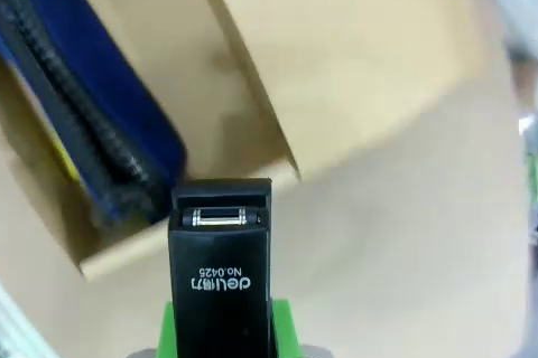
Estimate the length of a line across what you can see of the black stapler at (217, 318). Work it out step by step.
True size ~ 2.6 cm
Edges: (174, 319), (272, 317)
Apparent size = sqrt((272 - 174)**2 + (319 - 317)**2) = 98 px
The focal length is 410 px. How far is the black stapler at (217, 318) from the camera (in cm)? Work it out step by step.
Depth = focal length * true size / apparent size = 410 * 2.6 / 98 = 10.9 cm
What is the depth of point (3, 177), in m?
0.34
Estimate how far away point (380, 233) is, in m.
0.40
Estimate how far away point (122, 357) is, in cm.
43.5
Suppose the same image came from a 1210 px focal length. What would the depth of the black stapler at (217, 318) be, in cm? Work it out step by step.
Depth = focal length * true size / apparent size = 1210 * 2.6 / 98 = 32.1 cm
